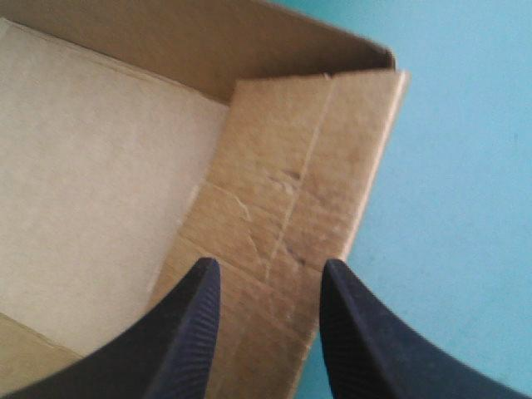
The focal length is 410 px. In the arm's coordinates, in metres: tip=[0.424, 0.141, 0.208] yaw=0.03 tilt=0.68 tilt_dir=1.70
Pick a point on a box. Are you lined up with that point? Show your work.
Box: at (176, 132)
Going straight down, the gripper lands at: (282, 301)
Error right in the picture ≈ -0.071 m
Error up in the picture ≈ 0.105 m
Picture right, in the arm's axes = (cos(yaw), sin(yaw)) = (cos(0.03), sin(0.03)) = (1.000, 0.030)
Picture up, in the arm's axes = (-sin(yaw), cos(yaw)) = (-0.030, 1.000)
Move = error right × picture right + error up × picture up = -0.071 × (1.000, 0.030) + 0.105 × (-0.030, 1.000) = (-0.074, 0.103) m
Goal = tip + move = (0.424, 0.141) + (-0.074, 0.103) = (0.350, 0.244) m
Length of the move = √((-0.074)² + 0.103²) = 0.127 m
Lined up (within 0.02 m)? 0.127 ≥ 0.02, so no
